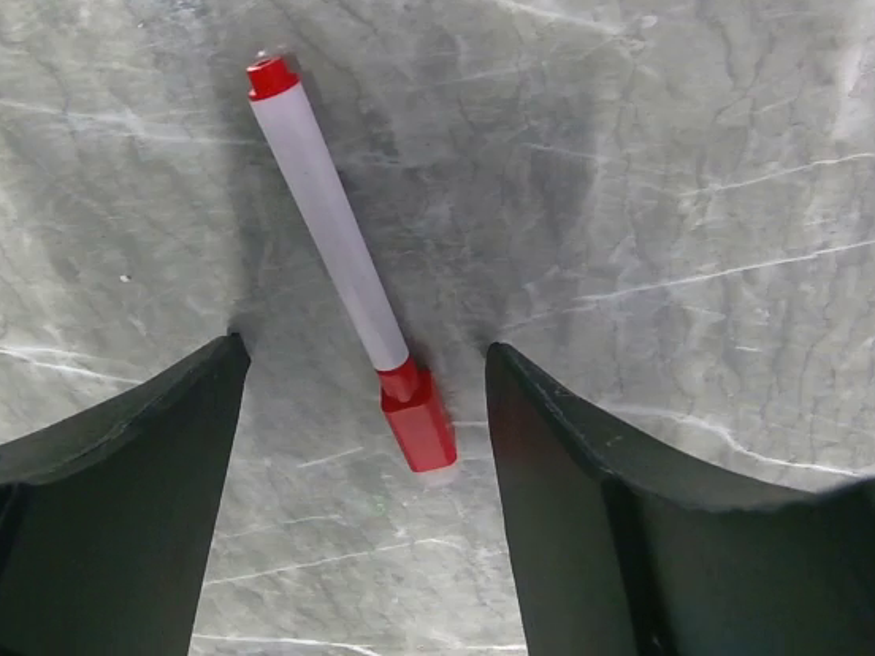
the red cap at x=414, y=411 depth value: 0.150 metres
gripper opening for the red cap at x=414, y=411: 0.014 metres
